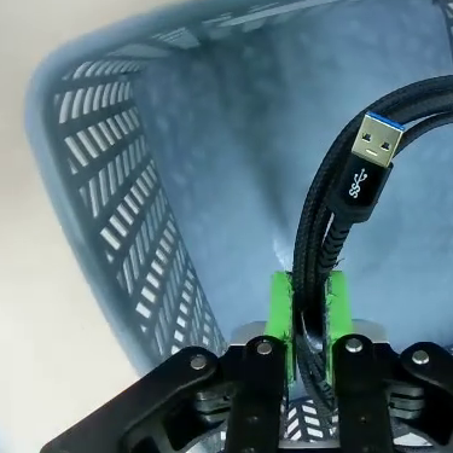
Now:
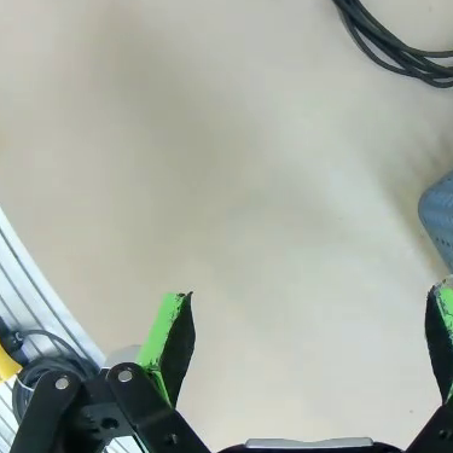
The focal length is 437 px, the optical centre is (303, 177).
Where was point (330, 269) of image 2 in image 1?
[16, 122]
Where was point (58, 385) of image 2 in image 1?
on the gripper
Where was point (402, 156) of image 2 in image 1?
[134, 5]
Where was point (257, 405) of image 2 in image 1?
out of view
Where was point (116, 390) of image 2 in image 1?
on the gripper
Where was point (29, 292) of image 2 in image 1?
out of view
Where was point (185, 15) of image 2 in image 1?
out of view
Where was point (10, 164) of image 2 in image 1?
out of view
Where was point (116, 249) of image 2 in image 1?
out of view
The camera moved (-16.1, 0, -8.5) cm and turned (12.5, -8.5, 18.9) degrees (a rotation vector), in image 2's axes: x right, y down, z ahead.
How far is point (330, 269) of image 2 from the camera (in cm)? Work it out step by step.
In image 1: (16, 122)
Lens distortion: too large to triangulate
Depth: about 34.1 cm
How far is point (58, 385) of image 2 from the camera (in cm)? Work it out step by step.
In image 1: it moves with the camera, so can't triangulate
Depth: about 8.1 cm
